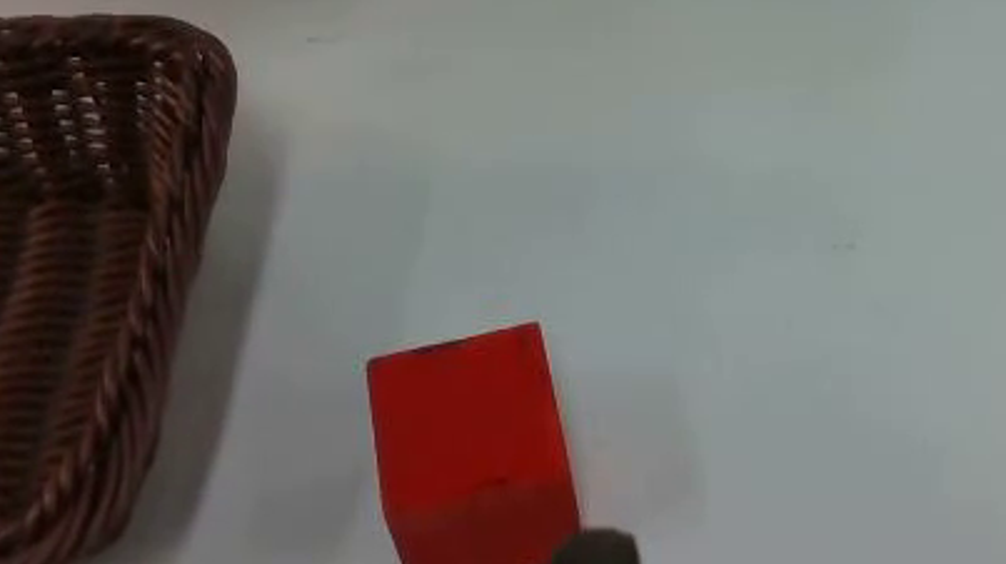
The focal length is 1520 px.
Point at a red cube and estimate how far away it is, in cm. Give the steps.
Location: (475, 480)
Opposite edges: (379, 481), (562, 441)
Size in pixels = √((562 - 379)² + (481 - 441)²) = 187 px
Physical size ≈ 4.7 cm
Depth = focal length × physical size / size in pixels = 1520 × 4.7 / 187 = 38.2 cm
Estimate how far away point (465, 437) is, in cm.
39.5
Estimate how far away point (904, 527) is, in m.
0.427
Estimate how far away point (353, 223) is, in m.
0.508
